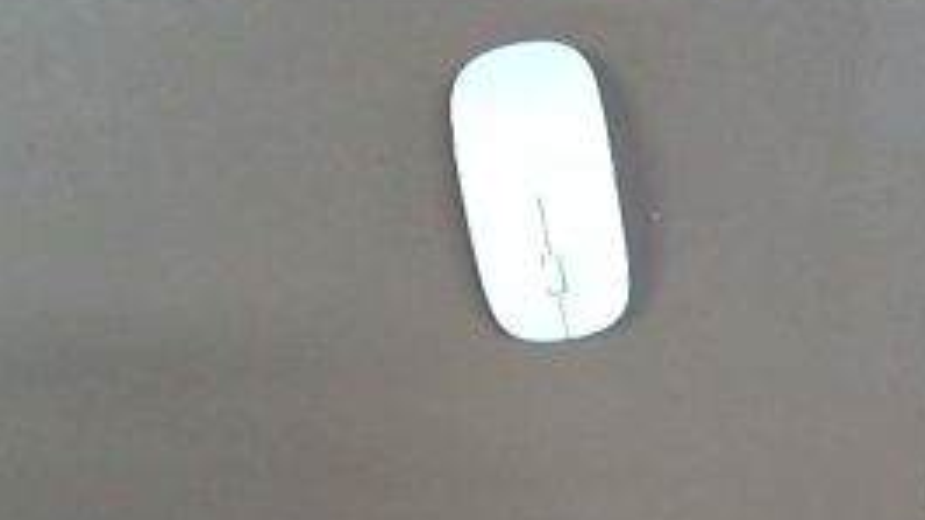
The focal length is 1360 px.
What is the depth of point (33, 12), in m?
0.516
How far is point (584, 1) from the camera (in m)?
0.503
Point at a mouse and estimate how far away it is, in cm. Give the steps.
Location: (532, 144)
Edge pixels: (514, 43), (564, 339)
Size in pixels = sqrt((564 - 514)**2 + (339 - 43)**2) = 300 px
Actual size ~ 11.3 cm
Distance from the camera = focal length * actual size / size in pixels = 1360 * 11.3 / 300 = 51.2 cm
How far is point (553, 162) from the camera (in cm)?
51.2
